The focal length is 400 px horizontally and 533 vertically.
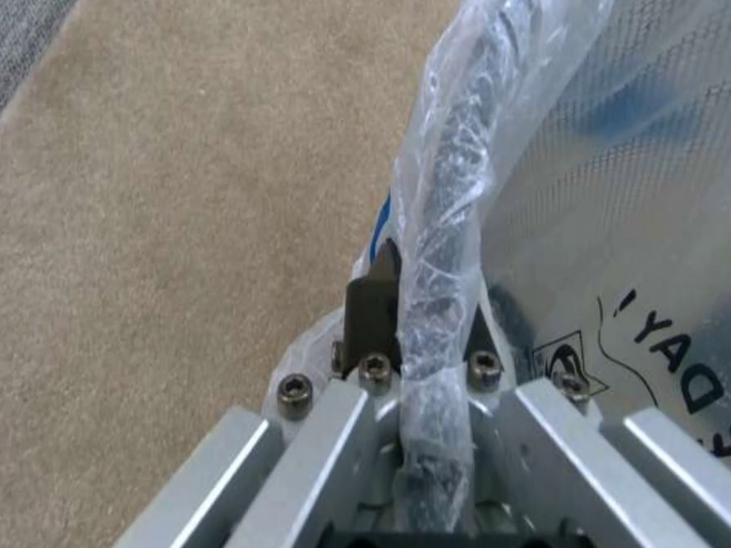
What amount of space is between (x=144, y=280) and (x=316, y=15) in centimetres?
30.8

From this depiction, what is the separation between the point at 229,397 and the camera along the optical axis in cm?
33.3

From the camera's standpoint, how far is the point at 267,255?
1.240ft

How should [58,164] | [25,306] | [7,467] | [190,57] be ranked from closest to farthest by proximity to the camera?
[7,467], [25,306], [58,164], [190,57]

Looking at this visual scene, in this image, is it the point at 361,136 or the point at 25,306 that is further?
the point at 361,136

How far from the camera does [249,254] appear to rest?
375 mm

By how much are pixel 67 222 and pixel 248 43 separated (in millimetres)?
231

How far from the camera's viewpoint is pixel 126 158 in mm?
376

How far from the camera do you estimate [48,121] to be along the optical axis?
369mm

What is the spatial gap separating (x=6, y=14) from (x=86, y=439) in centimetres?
34.7

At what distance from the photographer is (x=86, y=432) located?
30.3 cm

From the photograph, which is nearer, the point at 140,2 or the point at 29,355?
the point at 29,355

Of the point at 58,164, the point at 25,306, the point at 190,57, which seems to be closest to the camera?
the point at 25,306

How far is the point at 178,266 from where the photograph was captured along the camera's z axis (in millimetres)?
356

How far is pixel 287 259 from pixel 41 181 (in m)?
0.22

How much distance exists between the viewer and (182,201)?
1.232ft

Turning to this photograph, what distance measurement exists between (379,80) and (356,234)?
0.16 meters

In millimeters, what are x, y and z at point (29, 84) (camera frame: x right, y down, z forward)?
(-321, -136, 375)

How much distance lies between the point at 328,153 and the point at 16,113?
29.2 cm

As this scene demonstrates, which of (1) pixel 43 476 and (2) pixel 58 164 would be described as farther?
(2) pixel 58 164

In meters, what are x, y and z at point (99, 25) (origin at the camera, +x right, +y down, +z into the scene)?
(-0.279, -0.196, 0.413)

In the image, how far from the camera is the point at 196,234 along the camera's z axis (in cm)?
36.9

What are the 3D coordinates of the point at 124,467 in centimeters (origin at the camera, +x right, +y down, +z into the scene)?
(-18.4, 11.1, 30.2)
